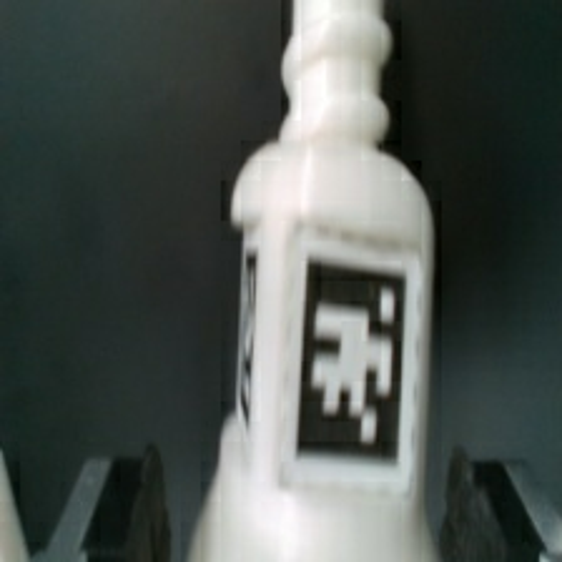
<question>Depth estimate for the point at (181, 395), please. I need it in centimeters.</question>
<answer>12.3</answer>
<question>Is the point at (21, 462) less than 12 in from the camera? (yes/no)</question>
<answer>Yes</answer>
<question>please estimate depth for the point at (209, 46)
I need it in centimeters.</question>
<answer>11.3</answer>
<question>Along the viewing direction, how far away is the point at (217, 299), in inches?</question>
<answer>4.7</answer>
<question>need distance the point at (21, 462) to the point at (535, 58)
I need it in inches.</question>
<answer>6.7</answer>
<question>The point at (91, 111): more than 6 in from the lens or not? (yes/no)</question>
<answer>No</answer>
